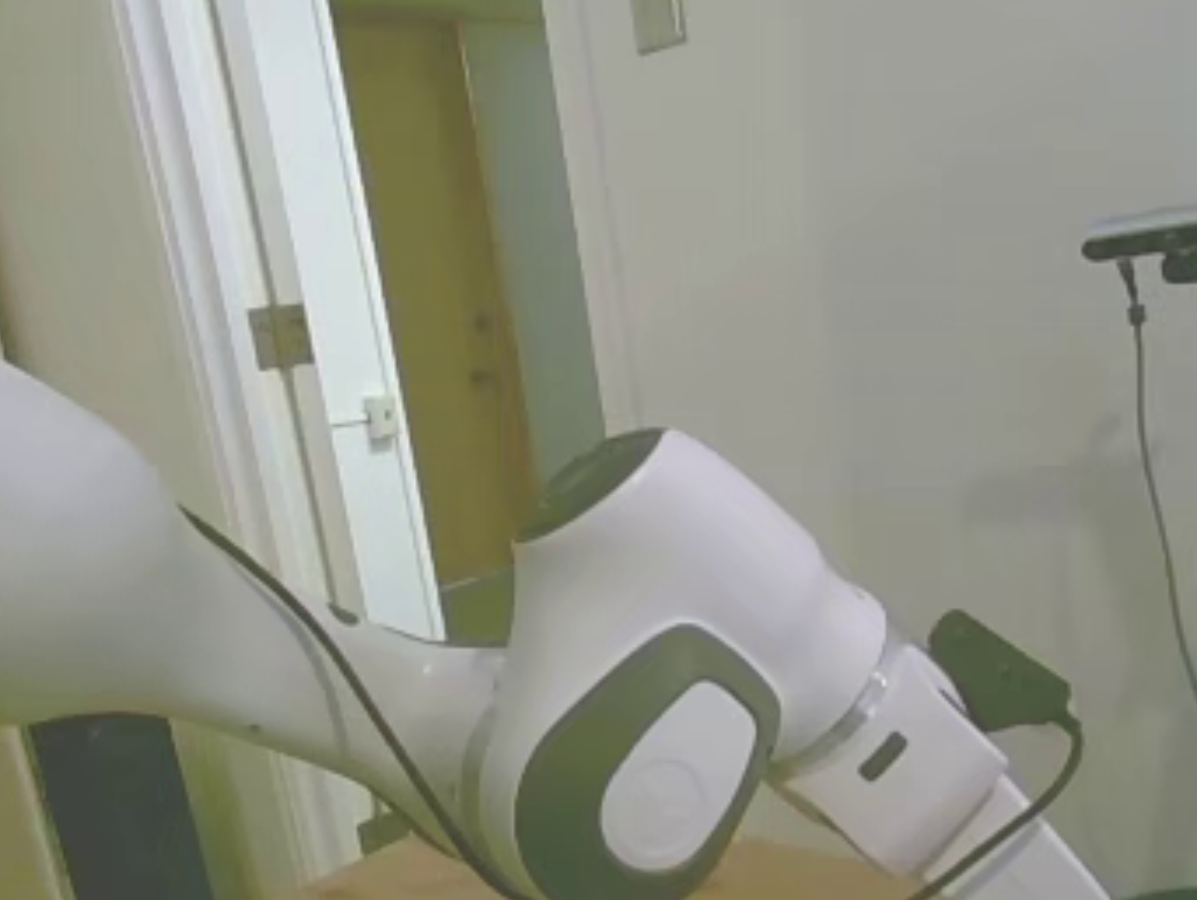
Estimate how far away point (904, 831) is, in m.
0.506
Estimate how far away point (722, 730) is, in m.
0.485
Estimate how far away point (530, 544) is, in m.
0.498
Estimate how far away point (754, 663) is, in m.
0.508
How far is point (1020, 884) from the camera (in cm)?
51.4
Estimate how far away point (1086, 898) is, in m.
0.522
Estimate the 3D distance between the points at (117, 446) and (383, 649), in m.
0.165
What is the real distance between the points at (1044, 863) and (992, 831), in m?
0.023
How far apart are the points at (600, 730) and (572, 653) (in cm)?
3.1
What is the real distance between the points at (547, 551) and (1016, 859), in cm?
20.7
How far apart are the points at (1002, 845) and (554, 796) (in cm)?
16.9
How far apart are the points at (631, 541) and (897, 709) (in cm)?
12.7
